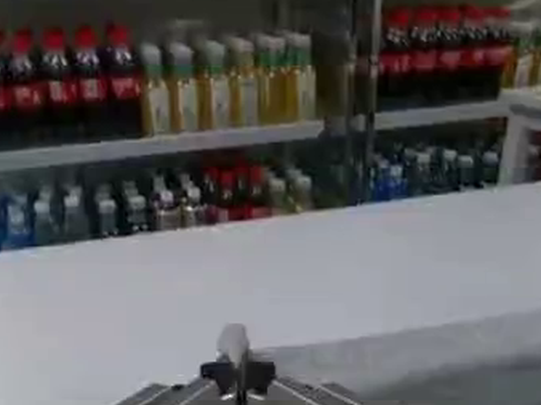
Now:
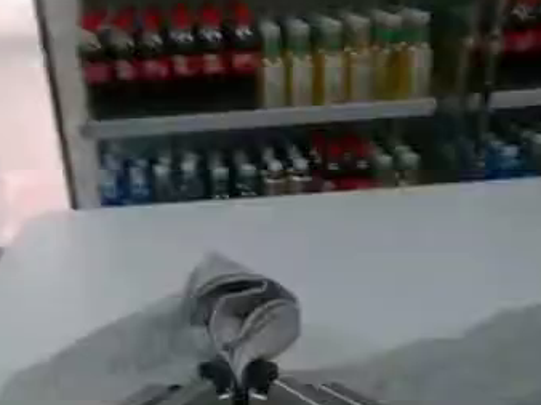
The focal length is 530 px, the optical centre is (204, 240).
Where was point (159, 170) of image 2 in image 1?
[40, 207]
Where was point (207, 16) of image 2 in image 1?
[84, 40]
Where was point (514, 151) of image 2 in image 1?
[399, 170]
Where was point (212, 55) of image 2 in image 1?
[90, 80]
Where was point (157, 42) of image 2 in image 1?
[27, 66]
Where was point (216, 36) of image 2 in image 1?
[93, 59]
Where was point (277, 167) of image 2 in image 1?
[169, 197]
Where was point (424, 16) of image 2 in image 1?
[306, 40]
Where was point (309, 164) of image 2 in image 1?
[203, 192]
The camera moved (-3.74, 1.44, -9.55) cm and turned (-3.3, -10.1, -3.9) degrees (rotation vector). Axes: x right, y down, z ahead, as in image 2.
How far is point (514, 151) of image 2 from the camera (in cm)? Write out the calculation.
Same point in image 1: (399, 170)
Lens distortion: small
With the camera's turn undone = (399, 170) rotated by (3.3, 10.1, 3.9) degrees = (522, 149)
Parallax in x = 522 - 514 = 8 px, too small to triangulate
Estimated depth ≈ 138.1 cm
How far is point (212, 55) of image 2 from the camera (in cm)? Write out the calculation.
Same point in image 1: (90, 80)
Lens distortion: small
With the camera's turn undone = (90, 80) rotated by (3.3, 10.1, 3.9) degrees = (196, 45)
Parallax in x = 196 - 212 = -16 px
Pixels from centre = 196 - 204 = -8 px
Depth = (focal length × move right - pixels from centre × move ahead) / parallax = (530 × (-3.74) - (-8) × (-9.55)) / (-16) = (-1982.2 - 76.4) / (-16) = -2058.6 / (-16) = 128.7 cm
